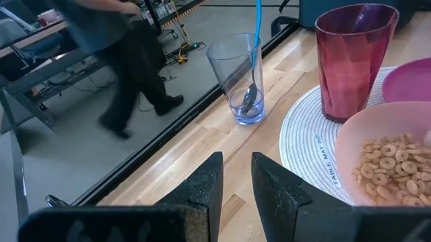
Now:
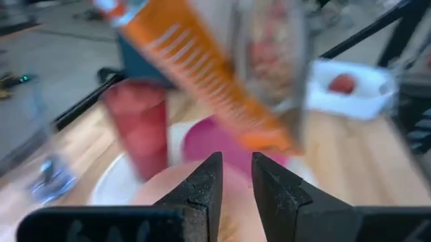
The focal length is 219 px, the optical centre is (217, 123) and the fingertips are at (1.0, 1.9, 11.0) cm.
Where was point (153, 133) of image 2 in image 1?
[360, 66]
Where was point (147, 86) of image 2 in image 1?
[359, 11]
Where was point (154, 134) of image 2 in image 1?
[362, 68]
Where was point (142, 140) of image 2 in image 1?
[344, 73]
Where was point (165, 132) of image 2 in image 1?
[373, 69]
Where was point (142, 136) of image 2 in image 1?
[345, 69]
